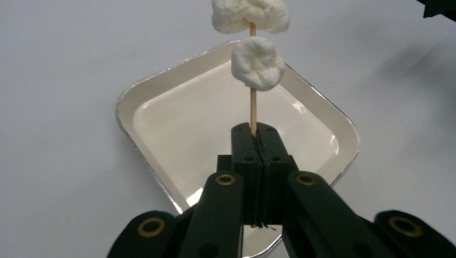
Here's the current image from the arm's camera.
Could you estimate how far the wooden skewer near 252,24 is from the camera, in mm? The camera is separated from the wooden skewer near 252,24 by 111 millimetres.
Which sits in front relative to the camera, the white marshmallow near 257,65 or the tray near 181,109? When the white marshmallow near 257,65 and the tray near 181,109 are compared by distance to the camera, the closer is the white marshmallow.
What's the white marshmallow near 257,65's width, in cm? To grasp the white marshmallow near 257,65, the gripper must open about 2.3 centimetres.
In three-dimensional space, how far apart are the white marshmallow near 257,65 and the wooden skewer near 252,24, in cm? The real-world distance between the white marshmallow near 257,65 and the wooden skewer near 252,24 is approximately 2.8 centimetres.
